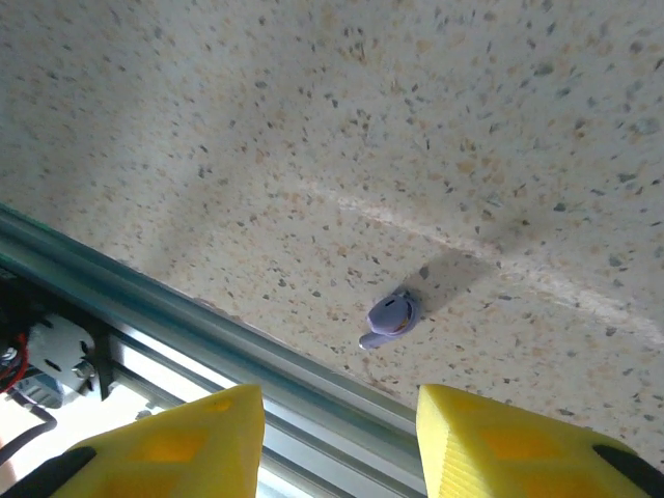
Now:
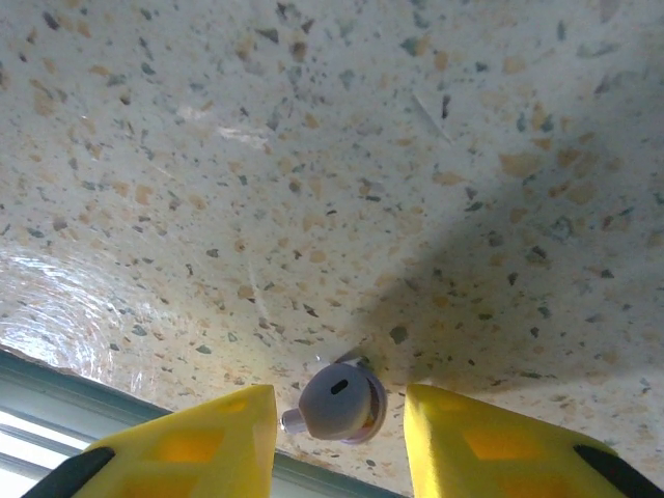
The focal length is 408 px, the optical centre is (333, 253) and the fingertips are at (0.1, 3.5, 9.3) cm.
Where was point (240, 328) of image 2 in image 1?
[337, 276]
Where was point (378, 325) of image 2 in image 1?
[412, 266]
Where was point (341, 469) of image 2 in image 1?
[401, 396]
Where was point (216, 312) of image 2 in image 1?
[325, 266]
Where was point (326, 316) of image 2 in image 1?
[383, 263]
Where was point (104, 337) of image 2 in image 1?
[262, 290]
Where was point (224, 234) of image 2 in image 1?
[332, 216]
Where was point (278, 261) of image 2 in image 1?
[358, 229]
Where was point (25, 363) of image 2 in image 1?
[213, 313]
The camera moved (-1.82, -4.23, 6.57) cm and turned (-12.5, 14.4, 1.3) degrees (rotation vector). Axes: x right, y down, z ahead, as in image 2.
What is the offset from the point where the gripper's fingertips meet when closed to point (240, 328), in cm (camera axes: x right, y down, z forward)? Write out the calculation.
In image 1: (337, 276)
Lens distortion: small
Corrected for the turn = (337, 276) rotated by (12.5, -14.4, -1.3) degrees = (231, 186)
Shift in y = 186 - 328 = -142 px
Pixels from centre = 186 - 253 = -67 px
Depth = (focal length * move down - pixels from centre * move ahead) / shift = (408 * (-4.23) - (-67) * 6.57) / (-142) = (-1725.84 - (-440.19)) / (-142) = -1285.65 / (-142) = 9.1 cm
Right of the camera = (x - centre x) * depth / focal length = (240 - 333) * 9.1 / 408 = -2.1 cm
Down from the camera = (y - centre y) * depth / focal length = (328 - 253) * 9.1 / 408 = 1.7 cm
From the fingertips = (right, down, depth) - fingertips = (-2.1, 1.7, 9.1) - (0.1, 3.5, 9.3) = (-2.2, -1.8, -0.2) cm
Between the fingers? maybe
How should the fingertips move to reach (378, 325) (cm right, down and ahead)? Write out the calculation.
In image 1: (412, 266)
Lens distortion: small
Corrected for the turn = (412, 266) rotated by (12.5, -14.4, -1.3) degrees = (308, 176)
Shift in y = 176 - 325 = -149 px
Pixels from centre = 176 - 253 = -77 px
Depth = (focal length * move down - pixels from centre * move ahead) / shift = (408 * (-4.23) - (-77) * 6.57) / (-149) = (-1725.84 - (-505.89)) / (-149) = -1219.95 / (-149) = 8.2 cm
Right of the camera = (x - centre x) * depth / focal length = (378 - 333) * 8.2 / 408 = 0.9 cm
Down from the camera = (y - centre y) * depth / focal length = (325 - 253) * 8.2 / 408 = 1.4 cm
From the fingertips = (right, down, depth) - fingertips = (0.9, 1.4, 8.2) - (0.1, 3.5, 9.3) = (0.8, -2.1, -1.1) cm
Between the fingers? no
